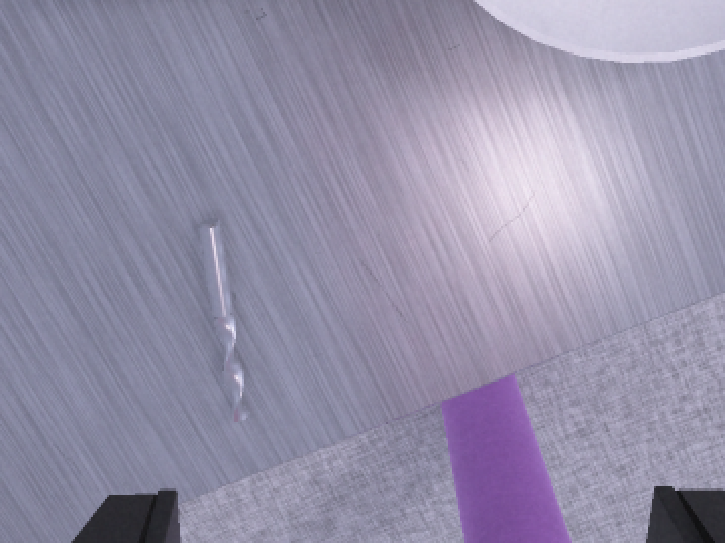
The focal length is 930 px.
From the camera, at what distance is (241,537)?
3.869 ft

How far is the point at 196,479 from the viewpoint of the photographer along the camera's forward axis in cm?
44.4

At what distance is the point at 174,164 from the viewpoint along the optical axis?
1.273 ft

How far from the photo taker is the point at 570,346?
419 mm

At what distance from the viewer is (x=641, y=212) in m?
0.40

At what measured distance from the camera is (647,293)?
410 millimetres

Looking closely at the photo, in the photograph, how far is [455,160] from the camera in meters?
0.39

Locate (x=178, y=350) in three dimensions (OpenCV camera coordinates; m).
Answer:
(-0.083, 0.035, 0.419)

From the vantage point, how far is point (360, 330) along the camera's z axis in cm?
41.6

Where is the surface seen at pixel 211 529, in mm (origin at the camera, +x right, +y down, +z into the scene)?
(-190, 323, 1175)

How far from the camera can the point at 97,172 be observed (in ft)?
1.28

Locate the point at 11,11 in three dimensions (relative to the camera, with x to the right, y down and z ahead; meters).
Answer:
(-0.140, -0.103, 0.365)
